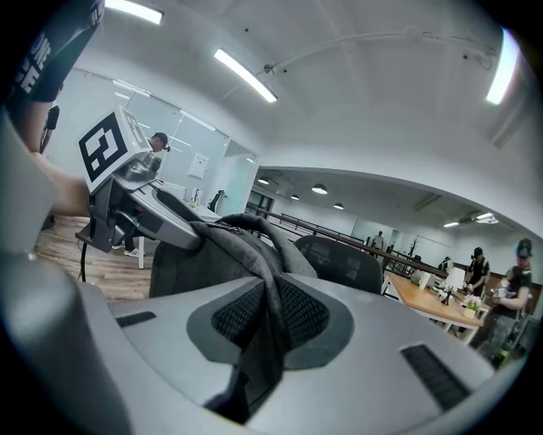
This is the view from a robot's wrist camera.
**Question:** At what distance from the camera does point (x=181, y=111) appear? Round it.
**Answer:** 6 ft, roughly.

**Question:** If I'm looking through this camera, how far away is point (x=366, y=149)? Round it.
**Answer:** 6 ft.

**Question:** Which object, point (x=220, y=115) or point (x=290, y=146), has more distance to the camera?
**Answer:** That's point (x=290, y=146).

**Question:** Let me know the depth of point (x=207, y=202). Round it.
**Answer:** Roughly 9 ft.

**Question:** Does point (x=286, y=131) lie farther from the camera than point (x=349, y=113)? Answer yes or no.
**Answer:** Yes.

